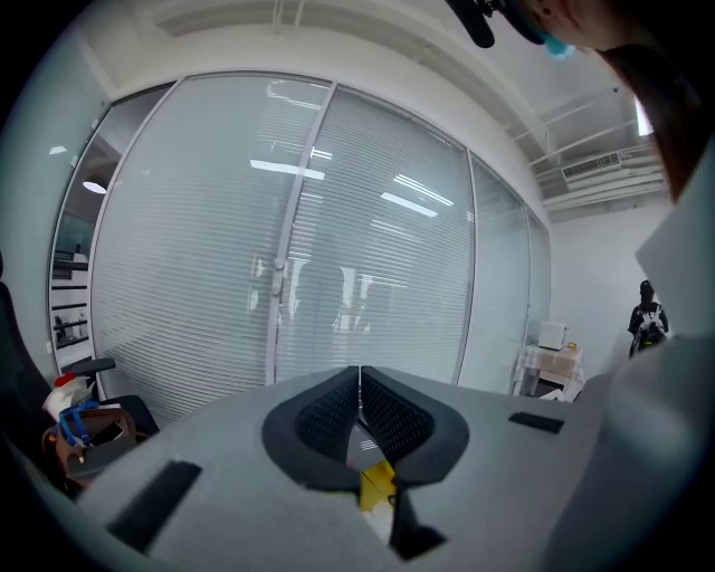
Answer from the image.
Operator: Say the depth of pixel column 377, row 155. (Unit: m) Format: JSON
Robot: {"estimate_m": 0.732}
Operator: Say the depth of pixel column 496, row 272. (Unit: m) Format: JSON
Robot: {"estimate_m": 1.025}
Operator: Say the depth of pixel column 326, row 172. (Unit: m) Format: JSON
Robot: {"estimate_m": 0.655}
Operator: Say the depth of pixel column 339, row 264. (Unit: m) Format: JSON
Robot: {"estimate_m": 0.677}
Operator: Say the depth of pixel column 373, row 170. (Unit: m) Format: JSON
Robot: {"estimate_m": 0.725}
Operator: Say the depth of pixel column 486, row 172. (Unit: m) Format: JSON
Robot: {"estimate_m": 1.055}
